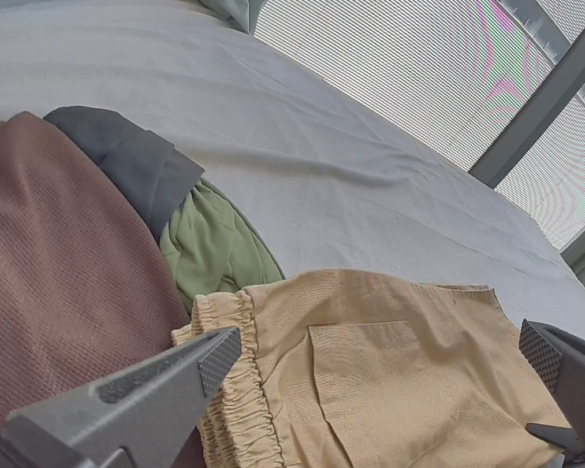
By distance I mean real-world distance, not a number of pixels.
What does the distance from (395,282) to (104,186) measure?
0.248m

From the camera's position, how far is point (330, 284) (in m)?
0.220

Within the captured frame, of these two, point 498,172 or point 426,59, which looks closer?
point 426,59

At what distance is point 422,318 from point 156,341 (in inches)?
8.77

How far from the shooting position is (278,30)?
94.8 cm

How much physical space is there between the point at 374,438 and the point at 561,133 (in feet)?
5.357

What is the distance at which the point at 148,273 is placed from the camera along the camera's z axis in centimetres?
20.1

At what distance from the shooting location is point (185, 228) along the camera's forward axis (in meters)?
0.230

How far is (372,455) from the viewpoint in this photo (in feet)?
0.544

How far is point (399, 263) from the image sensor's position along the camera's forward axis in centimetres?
40.5

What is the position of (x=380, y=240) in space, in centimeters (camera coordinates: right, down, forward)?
(12.5, 1.1, 42.3)

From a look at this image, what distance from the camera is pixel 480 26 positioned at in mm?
847

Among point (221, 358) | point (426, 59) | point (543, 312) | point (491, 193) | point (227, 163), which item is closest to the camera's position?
point (221, 358)

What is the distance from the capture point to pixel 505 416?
0.230m

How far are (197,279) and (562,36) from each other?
1.675 metres

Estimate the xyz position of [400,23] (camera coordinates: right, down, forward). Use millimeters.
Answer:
(370, -782, 888)

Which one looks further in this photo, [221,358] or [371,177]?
[371,177]

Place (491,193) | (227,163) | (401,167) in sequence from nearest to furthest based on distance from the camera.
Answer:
(227,163) < (401,167) < (491,193)

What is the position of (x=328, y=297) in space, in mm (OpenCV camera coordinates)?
(25, 46, 217)

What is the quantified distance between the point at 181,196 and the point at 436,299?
0.268m

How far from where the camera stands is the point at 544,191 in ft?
4.107

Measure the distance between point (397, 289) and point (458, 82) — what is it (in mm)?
1190

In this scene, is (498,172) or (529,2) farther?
(498,172)
